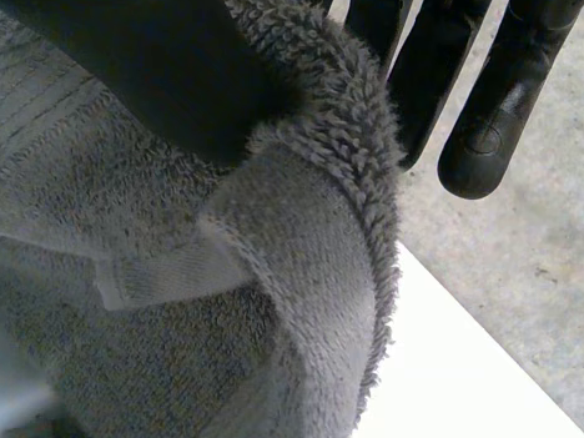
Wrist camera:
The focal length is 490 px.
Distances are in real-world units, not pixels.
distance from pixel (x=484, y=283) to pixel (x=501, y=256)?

Around 43 millimetres

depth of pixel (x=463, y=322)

Around 614 millimetres

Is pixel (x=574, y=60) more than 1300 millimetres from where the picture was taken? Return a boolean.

False

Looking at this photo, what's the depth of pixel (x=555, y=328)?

Around 604 millimetres

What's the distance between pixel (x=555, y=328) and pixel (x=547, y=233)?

Around 121 millimetres

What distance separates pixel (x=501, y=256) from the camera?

Around 616 millimetres

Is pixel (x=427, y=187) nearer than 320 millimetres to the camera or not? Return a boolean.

False

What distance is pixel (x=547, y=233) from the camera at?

Around 587 millimetres

